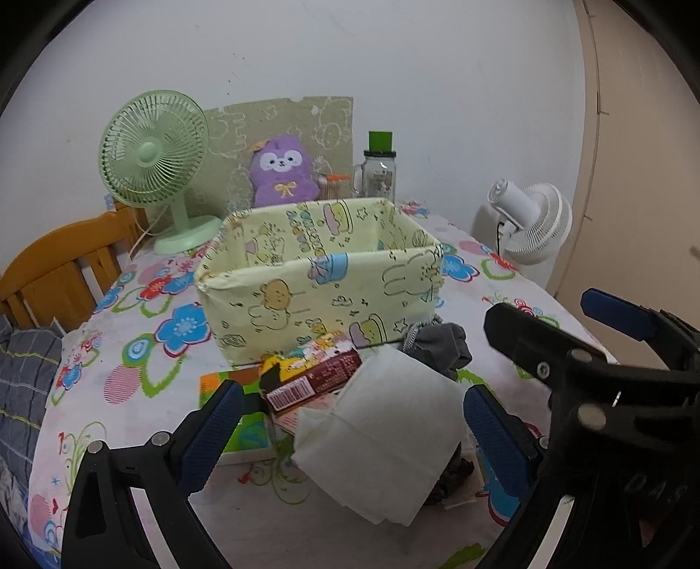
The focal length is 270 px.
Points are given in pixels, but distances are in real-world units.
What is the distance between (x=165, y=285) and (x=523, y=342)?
0.45 meters

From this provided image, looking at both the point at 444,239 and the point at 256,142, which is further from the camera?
the point at 256,142

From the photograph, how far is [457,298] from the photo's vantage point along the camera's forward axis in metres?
0.32

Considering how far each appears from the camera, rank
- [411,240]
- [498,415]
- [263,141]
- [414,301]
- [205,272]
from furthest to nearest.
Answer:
[263,141] → [411,240] → [414,301] → [205,272] → [498,415]

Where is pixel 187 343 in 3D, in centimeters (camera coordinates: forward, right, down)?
(24.9, -17.8, 4.1)

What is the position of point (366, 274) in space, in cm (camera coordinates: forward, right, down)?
(19.6, 1.0, -2.3)

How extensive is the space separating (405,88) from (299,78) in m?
0.28

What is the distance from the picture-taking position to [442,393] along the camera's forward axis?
0.14 meters

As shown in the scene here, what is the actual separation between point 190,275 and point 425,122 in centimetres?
69.0

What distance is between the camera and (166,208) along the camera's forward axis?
1.723 feet

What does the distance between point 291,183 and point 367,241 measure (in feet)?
0.90

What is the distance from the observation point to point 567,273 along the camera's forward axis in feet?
3.26

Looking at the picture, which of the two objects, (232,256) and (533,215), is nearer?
(232,256)

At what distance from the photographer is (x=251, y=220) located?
0.953 feet

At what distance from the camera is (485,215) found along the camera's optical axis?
2.748 ft

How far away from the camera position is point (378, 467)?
0.11 meters

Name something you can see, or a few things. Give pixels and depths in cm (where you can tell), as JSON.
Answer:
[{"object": "green desk fan", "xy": [153, 162], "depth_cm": 30.2}, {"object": "brown snack wrapper", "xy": [315, 381], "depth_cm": 17.2}, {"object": "pale yellow cartoon-print storage box", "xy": [320, 285], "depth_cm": 19.2}, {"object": "green lid", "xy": [380, 142], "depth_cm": 49.1}, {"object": "wooden chair", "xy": [61, 272]}, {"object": "purple plush", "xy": [285, 175], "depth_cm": 49.4}]

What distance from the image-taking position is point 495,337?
96 mm
